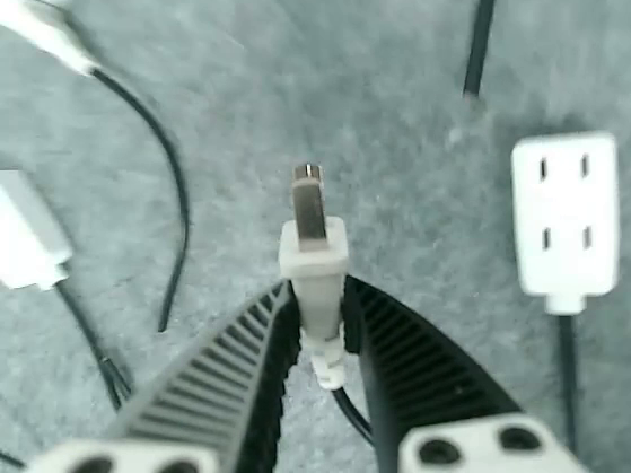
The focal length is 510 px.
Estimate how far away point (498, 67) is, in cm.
17.7
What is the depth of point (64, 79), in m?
0.228
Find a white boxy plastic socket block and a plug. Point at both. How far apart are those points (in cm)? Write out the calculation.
White boxy plastic socket block: at (566, 184), depth ≈ 15.9 cm
Plug: at (36, 247), depth ≈ 22.4 cm
Difference in the image plane ≈ 20.7 cm
Depth difference = 22.4 − 15.9 = 6.5 cm
Distance = √(difference in the image plane² + depth difference²) = √(20.7² + 6.5²) = 21.7 cm
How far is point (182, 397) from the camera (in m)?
0.086
